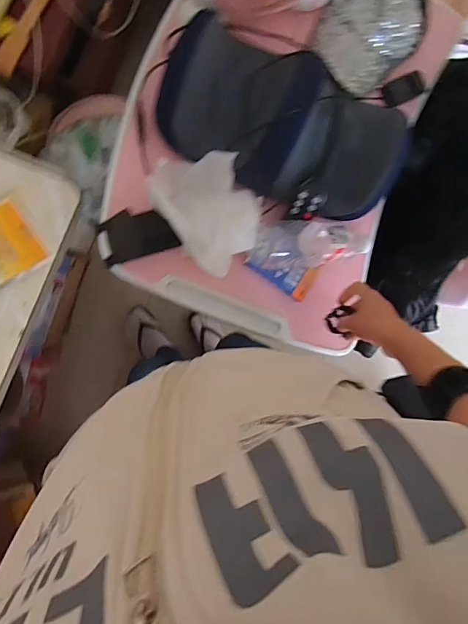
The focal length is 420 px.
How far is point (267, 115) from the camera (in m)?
0.545
